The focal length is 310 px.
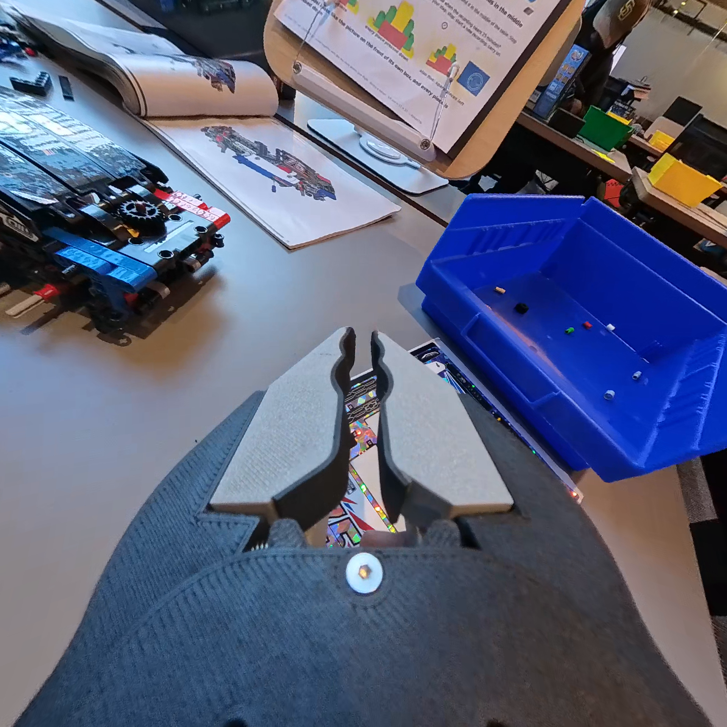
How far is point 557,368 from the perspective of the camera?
0.309 metres

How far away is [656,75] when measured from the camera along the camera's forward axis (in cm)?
399.5

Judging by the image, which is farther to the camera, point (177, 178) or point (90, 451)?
point (177, 178)

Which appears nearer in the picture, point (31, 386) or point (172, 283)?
point (31, 386)

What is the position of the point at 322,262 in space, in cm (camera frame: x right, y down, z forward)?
(-3.9, -9.6, 29.0)

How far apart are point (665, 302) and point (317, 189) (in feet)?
1.416

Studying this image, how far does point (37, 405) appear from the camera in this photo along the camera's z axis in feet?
0.481

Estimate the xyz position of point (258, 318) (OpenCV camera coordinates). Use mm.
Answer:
(-77, -33, 223)

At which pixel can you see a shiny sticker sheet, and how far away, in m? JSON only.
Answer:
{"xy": [364, 397], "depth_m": 0.212}

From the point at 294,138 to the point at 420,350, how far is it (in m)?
0.380

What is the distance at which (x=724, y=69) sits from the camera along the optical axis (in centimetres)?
374.7

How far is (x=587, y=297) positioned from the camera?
41.0 centimetres

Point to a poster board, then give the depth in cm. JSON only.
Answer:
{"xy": [413, 59], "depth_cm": 36.9}

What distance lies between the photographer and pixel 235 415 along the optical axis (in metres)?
0.086

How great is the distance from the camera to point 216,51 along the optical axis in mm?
517

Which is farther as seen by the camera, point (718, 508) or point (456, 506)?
point (718, 508)

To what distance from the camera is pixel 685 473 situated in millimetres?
287

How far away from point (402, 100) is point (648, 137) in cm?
465.3

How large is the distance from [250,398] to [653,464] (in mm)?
228

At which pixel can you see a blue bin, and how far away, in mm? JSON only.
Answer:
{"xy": [570, 334], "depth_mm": 361}
